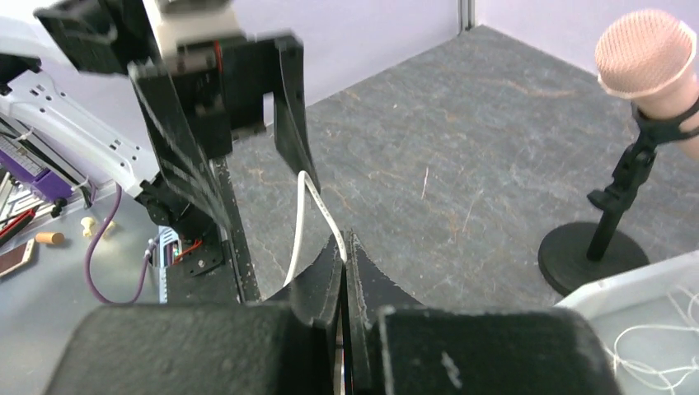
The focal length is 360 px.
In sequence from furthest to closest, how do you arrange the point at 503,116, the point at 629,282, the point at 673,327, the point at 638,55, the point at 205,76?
the point at 503,116 > the point at 673,327 > the point at 629,282 > the point at 205,76 > the point at 638,55

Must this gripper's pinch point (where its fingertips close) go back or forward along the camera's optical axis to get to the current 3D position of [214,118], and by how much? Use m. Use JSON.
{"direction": "forward", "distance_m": 0.128}

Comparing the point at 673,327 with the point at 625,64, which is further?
the point at 673,327

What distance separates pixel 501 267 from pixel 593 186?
19.1cm

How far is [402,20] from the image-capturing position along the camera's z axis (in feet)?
2.858

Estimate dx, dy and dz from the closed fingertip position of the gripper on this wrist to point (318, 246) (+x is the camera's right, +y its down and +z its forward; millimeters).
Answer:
(-45, 59, 414)

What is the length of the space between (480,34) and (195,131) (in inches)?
31.36

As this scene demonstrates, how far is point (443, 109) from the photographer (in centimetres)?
70.2

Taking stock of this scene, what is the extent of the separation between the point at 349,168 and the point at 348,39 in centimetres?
37.7

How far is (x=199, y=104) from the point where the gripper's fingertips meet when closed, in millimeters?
185

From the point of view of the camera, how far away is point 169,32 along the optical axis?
0.232 meters

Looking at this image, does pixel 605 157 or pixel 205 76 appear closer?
pixel 205 76

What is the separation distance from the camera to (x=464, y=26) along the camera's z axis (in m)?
0.926

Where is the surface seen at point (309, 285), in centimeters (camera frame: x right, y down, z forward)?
(-1.0, 2.2, 8.9)

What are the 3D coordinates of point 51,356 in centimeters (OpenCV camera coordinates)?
(-46.6, 25.0, 55.6)

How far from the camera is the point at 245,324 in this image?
33 millimetres

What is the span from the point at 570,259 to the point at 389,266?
0.743 ft

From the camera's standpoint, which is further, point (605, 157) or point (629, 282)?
point (605, 157)

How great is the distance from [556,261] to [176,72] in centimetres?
45.0

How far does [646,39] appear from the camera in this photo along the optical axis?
8.34 inches

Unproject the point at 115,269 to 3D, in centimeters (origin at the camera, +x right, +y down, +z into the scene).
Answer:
(-42.4, 13.1, 64.6)

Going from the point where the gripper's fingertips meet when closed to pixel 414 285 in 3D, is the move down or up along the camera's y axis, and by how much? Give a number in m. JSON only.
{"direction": "down", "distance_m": 0.101}

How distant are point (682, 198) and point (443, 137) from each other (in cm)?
34.2

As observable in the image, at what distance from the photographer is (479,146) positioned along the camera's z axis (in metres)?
0.612

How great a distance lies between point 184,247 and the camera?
24.46 inches

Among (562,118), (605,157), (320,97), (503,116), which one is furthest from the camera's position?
(320,97)

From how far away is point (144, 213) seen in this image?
73.0cm
